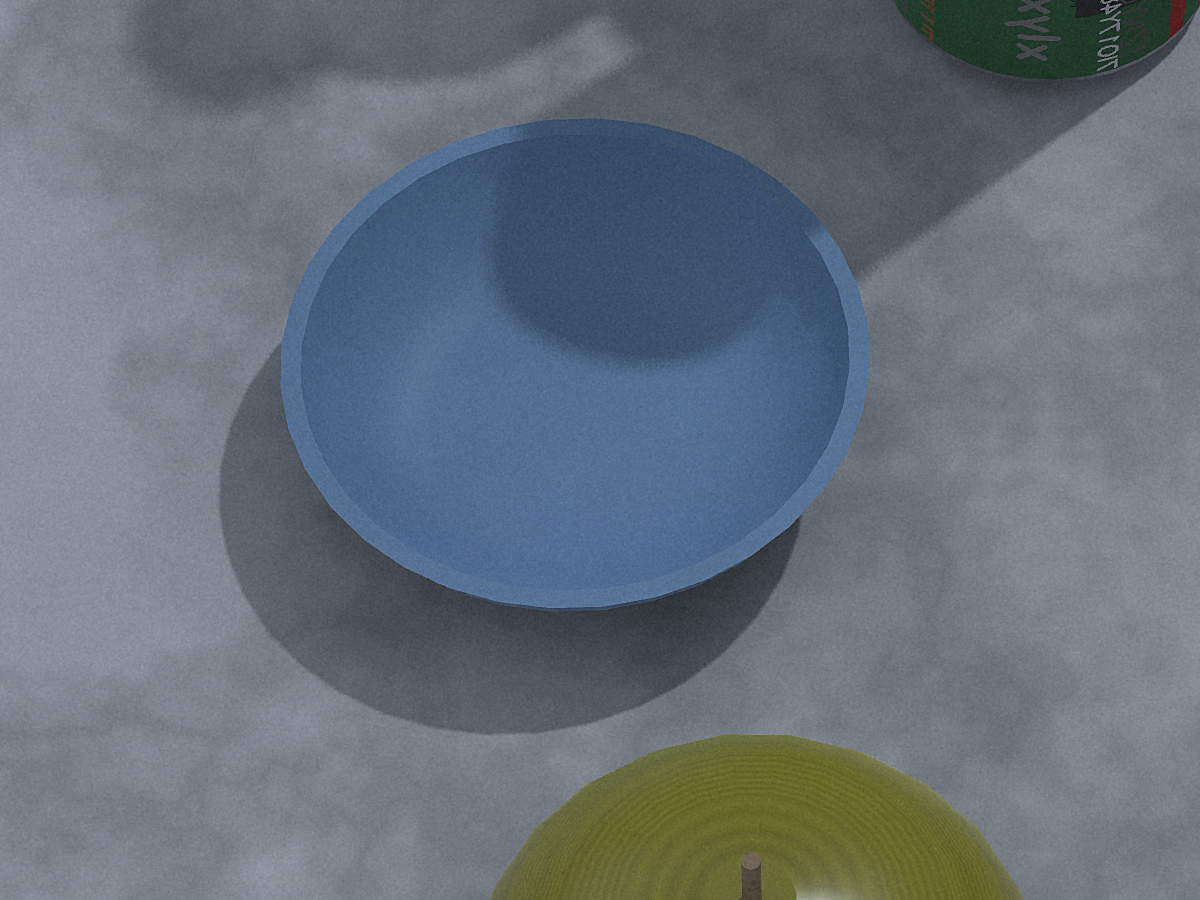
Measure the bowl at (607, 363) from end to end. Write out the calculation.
Physical size ≈ 8.6 cm
Edge pixels: (281, 374), (869, 355)
Apparent size = √((869 − 281)² + (374 − 355)²) = 588 px
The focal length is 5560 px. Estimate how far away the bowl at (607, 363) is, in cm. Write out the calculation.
Distance from the camera = focal length × physical size / apparent size = 5560 × 8.6 / 588 = 81.3 cm
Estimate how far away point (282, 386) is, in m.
0.815
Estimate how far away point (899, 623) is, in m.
0.813
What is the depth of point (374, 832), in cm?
79.7
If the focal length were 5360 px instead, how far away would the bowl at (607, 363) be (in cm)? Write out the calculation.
Distance from the camera = focal length × physical size / apparent size = 5360 × 8.6 / 588 = 78.4 cm
